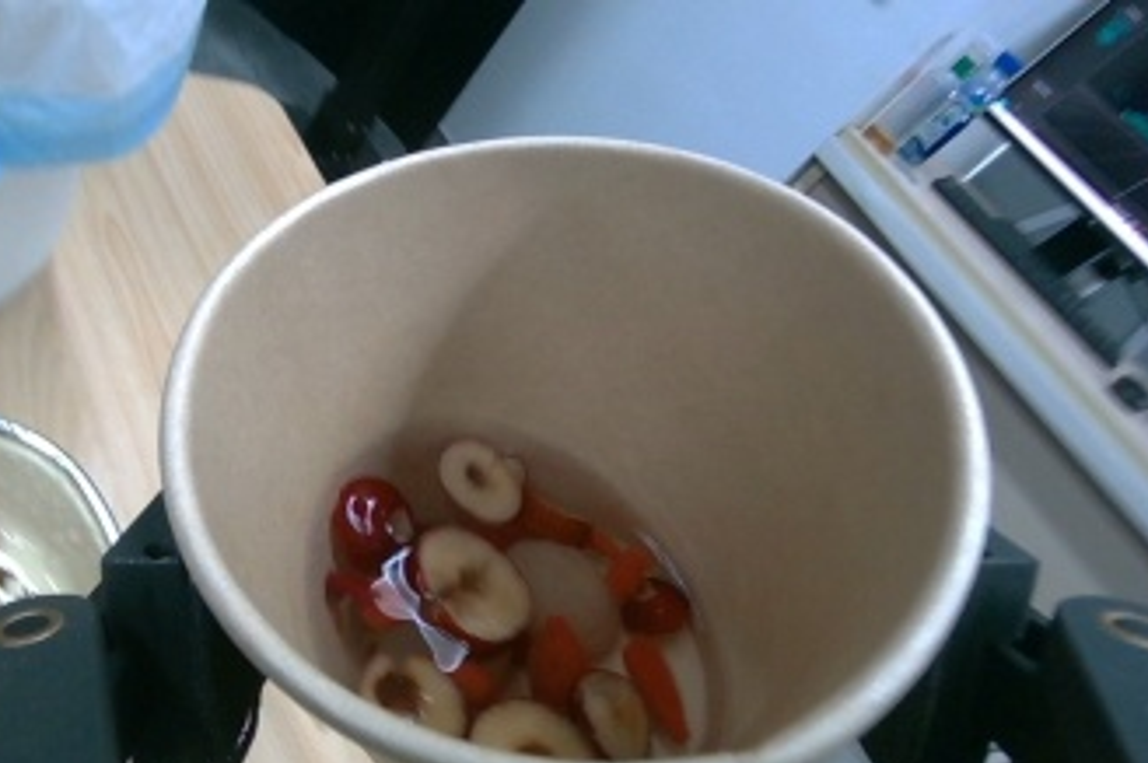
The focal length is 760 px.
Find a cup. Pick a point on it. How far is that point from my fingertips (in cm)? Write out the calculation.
Where the fingertips would meet: at (523, 464), depth: about 11.2 cm
Cup: at (586, 302), depth: about 11.6 cm
Forward = object depth - fingertip depth = 11.6 - 11.2 = 0.4 cm
Right of the fingertips: about 1.0 cm
Down from the fingertips: about -2.4 cm
Total distance = sqrt(forward^2 + right^2 + down^2) = sqrt(0.4^2 + 1.0^2 + (-2.4)^2) = 2.6 cm
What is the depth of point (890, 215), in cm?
121.1
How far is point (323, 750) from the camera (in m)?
0.345
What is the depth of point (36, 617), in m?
0.067
